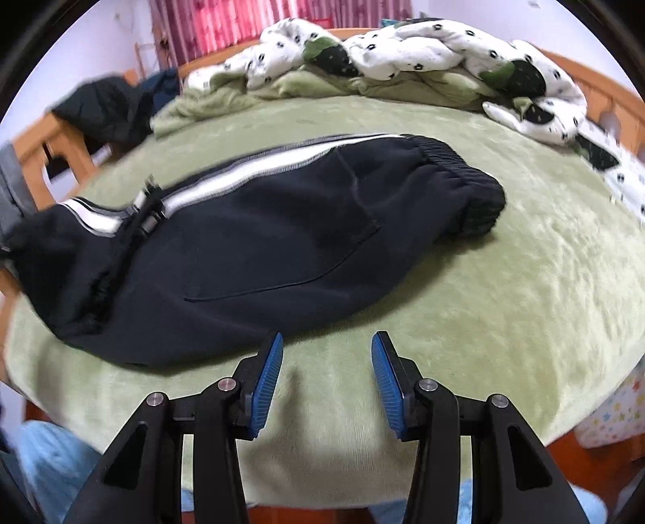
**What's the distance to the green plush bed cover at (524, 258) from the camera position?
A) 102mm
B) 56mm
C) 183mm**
C) 183mm

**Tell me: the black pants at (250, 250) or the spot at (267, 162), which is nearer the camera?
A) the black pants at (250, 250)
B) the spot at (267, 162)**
A) the black pants at (250, 250)

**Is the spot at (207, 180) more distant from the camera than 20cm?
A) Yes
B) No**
A) Yes

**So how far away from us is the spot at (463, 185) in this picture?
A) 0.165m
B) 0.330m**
A) 0.165m

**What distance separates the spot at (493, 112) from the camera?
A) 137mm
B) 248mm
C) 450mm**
C) 450mm

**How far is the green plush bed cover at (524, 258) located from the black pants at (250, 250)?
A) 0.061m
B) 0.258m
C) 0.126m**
B) 0.258m

